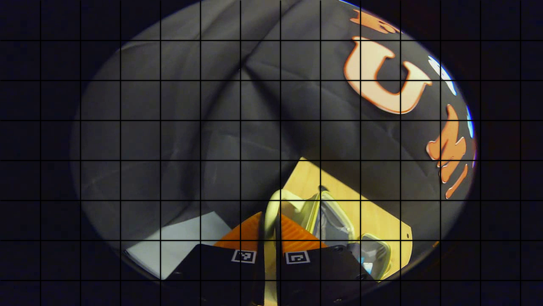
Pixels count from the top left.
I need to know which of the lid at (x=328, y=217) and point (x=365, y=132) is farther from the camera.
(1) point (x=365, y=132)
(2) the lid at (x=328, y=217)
1
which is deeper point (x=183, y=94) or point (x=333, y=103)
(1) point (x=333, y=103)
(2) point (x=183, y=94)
1
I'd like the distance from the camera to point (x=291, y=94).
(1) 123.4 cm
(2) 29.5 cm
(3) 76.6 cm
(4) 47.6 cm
4
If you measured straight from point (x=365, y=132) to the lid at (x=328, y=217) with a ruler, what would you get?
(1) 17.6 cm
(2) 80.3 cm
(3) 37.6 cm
3
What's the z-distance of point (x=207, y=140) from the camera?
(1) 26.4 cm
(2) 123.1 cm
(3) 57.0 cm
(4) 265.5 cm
3
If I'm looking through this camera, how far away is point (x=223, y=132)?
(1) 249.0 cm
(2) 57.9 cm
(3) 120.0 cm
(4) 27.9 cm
2
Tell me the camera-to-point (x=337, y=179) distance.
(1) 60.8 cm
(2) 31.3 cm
1
